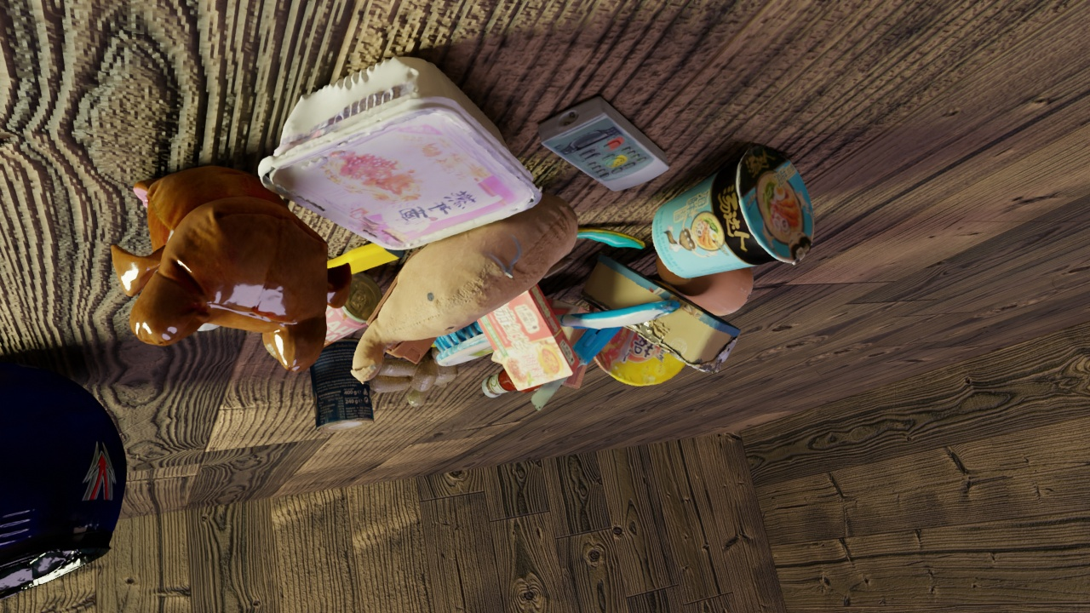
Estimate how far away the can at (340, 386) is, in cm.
102.4
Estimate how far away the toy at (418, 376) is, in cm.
110.8
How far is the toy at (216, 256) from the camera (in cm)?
52.0
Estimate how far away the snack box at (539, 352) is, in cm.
95.1
